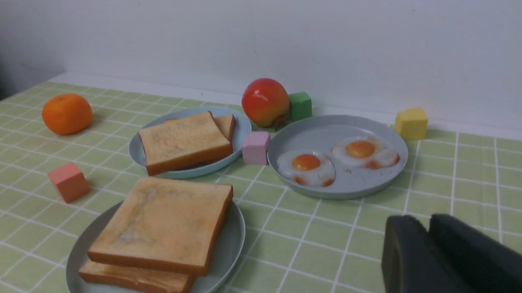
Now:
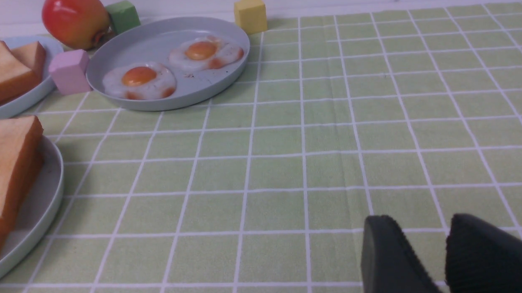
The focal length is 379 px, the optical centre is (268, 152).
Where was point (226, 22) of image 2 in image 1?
[387, 127]
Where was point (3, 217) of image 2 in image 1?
[204, 266]
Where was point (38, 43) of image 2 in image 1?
[232, 116]
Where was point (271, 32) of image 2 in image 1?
[428, 143]
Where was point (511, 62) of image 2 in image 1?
out of view
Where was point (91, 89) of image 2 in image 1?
[267, 164]
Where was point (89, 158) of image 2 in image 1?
[260, 225]
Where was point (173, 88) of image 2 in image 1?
[332, 180]
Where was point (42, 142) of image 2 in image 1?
[231, 206]
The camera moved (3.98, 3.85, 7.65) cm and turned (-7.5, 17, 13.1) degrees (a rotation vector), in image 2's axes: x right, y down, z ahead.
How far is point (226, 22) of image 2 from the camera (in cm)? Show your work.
In image 1: (387, 127)
Lens distortion: small
With the camera's turn undone = (387, 127) rotated by (7.5, -17, -13.1) degrees = (259, 65)
Parallax in y = 65 - 22 = 43 px
Pixels from centre = 65 - 152 = -87 px
Depth = (focal length × move down - pixels from centre × move ahead) / parallax = (379 × 3.85 - (-87) × 7.65) / 43 = (1459.15 - (-665.55)) / 43 = 2124.7 / 43 = 49.4 cm
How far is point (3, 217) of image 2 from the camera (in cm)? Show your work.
In image 1: (204, 266)
Lens distortion: small
With the camera's turn undone = (204, 266) rotated by (7.5, -17, -13.1) degrees = (109, 247)
Parallax in x = 109 - 3 = 106 px
Pixels from centre = 109 - 268 = -159 px
Depth = (focal length × move right - pixels from centre × move ahead) / parallax = (379 × 3.98 - (-159) × 7.65) / 106 = (1508.42 - (-1216.35)) / 106 = 2724.77 / 106 = 25.7 cm
